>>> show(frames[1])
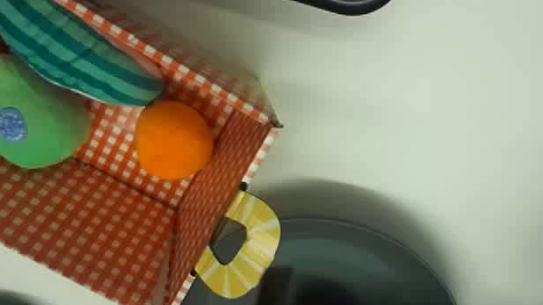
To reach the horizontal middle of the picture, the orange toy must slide right.
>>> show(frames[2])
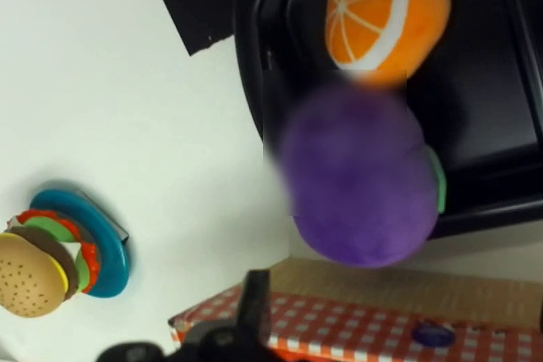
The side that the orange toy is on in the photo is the right.
